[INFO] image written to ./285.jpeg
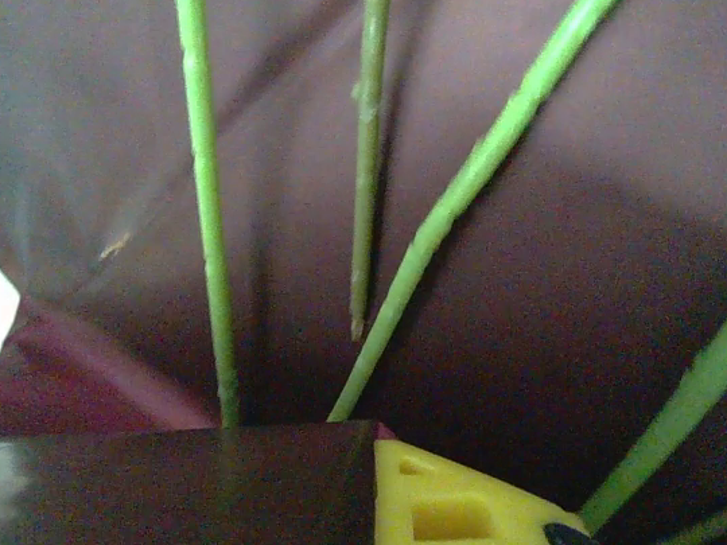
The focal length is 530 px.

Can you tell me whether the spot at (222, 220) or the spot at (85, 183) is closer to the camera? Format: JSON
{"result": "spot at (222, 220)"}

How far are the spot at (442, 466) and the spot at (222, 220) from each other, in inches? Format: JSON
{"result_in": 3.8}

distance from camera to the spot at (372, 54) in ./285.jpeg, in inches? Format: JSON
{"result_in": 4.1}

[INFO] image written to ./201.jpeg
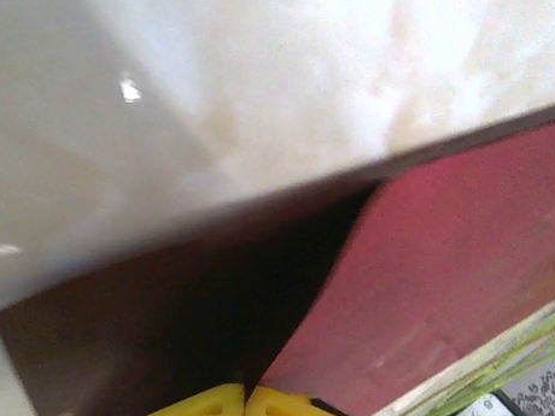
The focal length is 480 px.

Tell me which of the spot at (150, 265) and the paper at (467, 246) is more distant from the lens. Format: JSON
{"result": "paper at (467, 246)"}

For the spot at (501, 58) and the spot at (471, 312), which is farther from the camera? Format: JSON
{"result": "spot at (471, 312)"}

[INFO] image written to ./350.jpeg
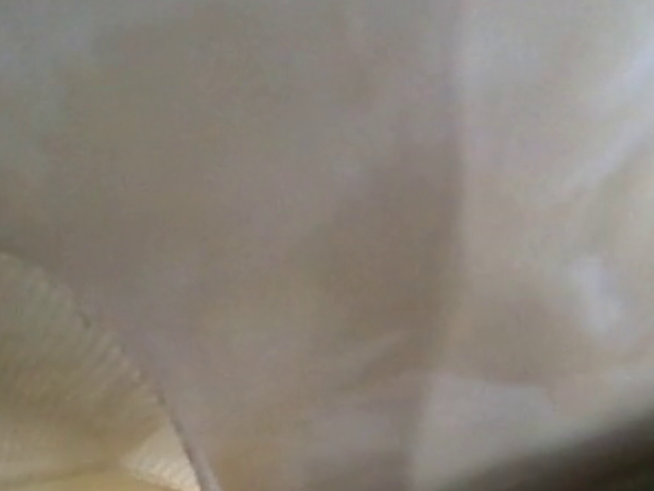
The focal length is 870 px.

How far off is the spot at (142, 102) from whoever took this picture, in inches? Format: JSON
{"result_in": 2.0}

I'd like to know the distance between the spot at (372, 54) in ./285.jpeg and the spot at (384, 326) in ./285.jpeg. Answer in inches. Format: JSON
{"result_in": 2.4}

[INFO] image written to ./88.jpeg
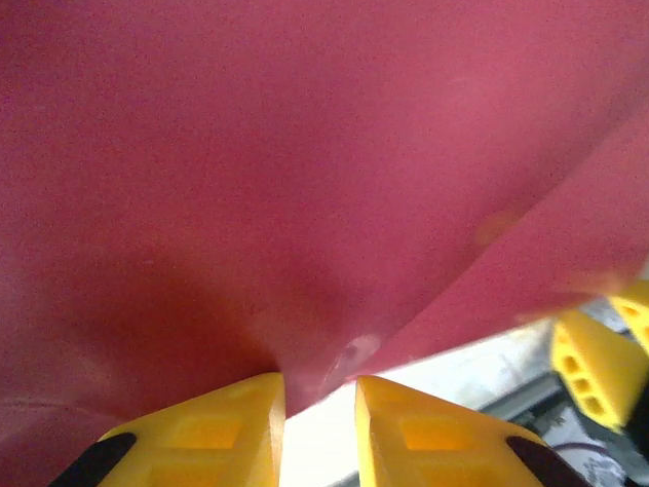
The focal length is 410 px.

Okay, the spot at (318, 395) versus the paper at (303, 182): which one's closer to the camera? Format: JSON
{"result": "paper at (303, 182)"}

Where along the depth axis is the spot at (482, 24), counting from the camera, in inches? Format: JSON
{"result_in": 3.6}

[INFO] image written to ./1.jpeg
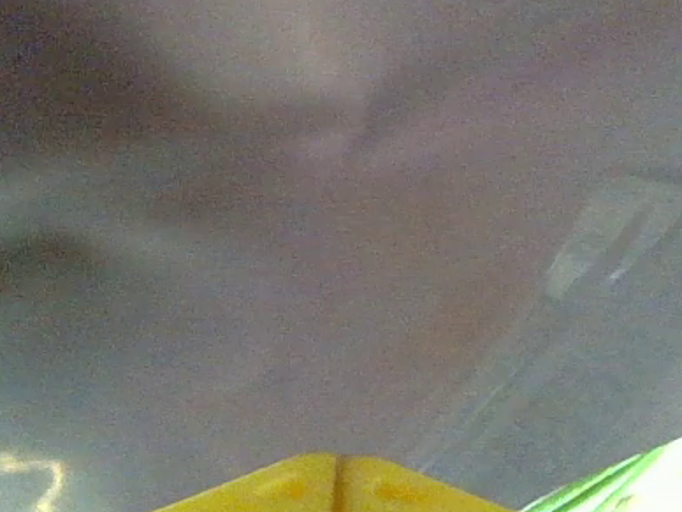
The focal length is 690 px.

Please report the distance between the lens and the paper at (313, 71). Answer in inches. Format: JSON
{"result_in": 3.6}

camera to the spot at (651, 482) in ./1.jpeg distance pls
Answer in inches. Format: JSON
{"result_in": 19.8}

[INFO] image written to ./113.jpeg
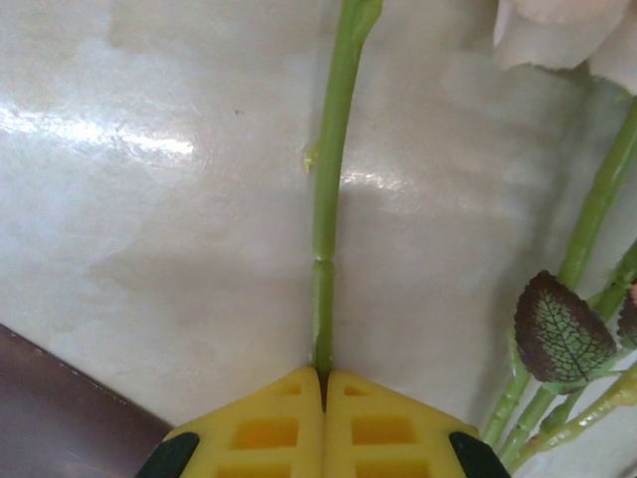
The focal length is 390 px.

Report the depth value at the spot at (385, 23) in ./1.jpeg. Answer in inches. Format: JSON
{"result_in": 3.6}

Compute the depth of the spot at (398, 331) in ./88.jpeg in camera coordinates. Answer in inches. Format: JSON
{"result_in": 5.5}

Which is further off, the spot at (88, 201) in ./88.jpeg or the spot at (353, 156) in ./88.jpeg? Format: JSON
{"result": "spot at (353, 156) in ./88.jpeg"}

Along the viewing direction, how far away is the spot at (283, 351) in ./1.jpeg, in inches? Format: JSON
{"result_in": 5.3}

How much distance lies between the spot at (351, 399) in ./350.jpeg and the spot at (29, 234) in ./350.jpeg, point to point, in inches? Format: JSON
{"result_in": 1.4}

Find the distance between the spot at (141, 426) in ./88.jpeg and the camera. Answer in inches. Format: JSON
{"result_in": 2.6}

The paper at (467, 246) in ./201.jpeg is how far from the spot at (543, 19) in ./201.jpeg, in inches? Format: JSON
{"result_in": 4.0}

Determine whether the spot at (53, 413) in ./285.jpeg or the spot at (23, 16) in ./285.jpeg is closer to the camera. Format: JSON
{"result": "spot at (23, 16) in ./285.jpeg"}

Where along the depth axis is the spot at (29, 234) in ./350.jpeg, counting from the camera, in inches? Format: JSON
{"result_in": 2.1}

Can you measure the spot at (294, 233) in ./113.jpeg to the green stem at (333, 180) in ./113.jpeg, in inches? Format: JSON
{"result_in": 0.5}

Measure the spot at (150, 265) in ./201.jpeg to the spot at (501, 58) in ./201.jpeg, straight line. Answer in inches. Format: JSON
{"result_in": 3.7}

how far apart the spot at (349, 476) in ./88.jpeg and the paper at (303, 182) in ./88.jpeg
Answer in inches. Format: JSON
{"result_in": 6.1}

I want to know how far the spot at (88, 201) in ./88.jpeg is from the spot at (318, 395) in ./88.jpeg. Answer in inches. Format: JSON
{"result_in": 3.5}

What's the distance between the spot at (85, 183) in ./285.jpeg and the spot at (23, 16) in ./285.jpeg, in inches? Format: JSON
{"result_in": 2.1}

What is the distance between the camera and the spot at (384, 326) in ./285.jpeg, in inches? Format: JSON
{"result_in": 5.1}

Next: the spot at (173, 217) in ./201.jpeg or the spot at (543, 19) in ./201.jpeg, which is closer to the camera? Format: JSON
{"result": "spot at (173, 217) in ./201.jpeg"}

